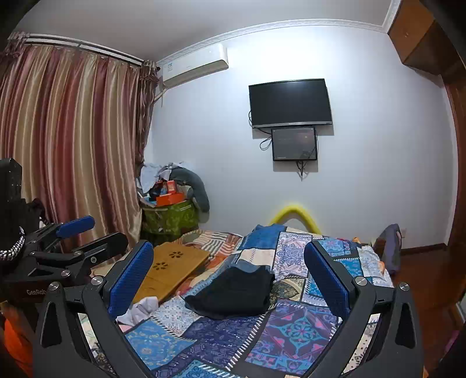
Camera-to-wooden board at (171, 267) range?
0.80 meters

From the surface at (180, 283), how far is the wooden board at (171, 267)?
0.12 meters

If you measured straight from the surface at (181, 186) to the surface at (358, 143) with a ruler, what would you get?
1.76 meters

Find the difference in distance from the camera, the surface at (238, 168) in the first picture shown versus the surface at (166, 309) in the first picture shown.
1.31 meters

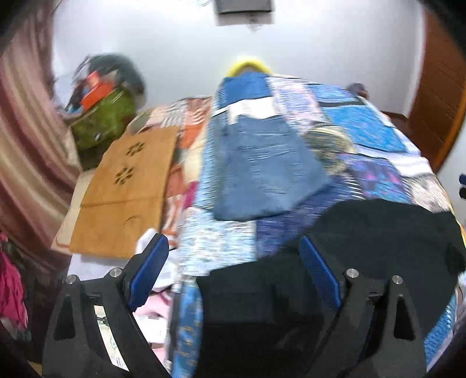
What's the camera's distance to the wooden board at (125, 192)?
0.46 meters

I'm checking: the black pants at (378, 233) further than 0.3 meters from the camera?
no

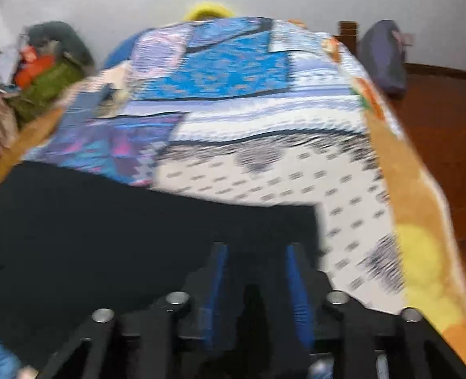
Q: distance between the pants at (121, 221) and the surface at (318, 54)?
0.42 meters

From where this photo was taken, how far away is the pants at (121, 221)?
0.20 meters

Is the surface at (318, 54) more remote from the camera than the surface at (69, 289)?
yes

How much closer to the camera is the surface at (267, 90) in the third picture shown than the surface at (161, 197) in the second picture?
0.09 meters

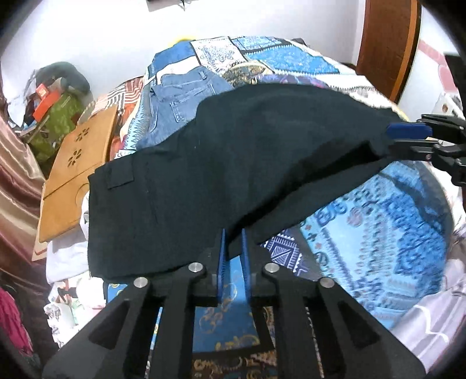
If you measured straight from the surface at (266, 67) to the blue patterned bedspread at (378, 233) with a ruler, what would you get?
0.45 meters

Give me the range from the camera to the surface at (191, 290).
0.07 meters

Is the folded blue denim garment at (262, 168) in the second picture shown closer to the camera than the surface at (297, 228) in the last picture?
no

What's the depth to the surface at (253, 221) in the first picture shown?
1.78 meters

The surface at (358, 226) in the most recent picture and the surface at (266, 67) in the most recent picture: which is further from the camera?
the surface at (266, 67) in the most recent picture

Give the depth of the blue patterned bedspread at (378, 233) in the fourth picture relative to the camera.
0.10 meters

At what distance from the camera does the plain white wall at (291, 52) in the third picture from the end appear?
1.09 meters

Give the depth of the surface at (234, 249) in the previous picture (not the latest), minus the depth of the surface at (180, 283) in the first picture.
-0.53 meters

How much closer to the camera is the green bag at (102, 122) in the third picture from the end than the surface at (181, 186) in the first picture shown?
0.83 meters

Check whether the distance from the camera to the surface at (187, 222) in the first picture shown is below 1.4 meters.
no

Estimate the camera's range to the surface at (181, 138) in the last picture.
0.25 meters

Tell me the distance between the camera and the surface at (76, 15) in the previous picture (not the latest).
1.14 meters

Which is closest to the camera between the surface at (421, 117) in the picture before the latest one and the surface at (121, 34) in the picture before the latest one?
the surface at (421, 117) in the picture before the latest one

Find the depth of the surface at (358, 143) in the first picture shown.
1.24 meters

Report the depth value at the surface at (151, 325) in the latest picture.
0.05 meters

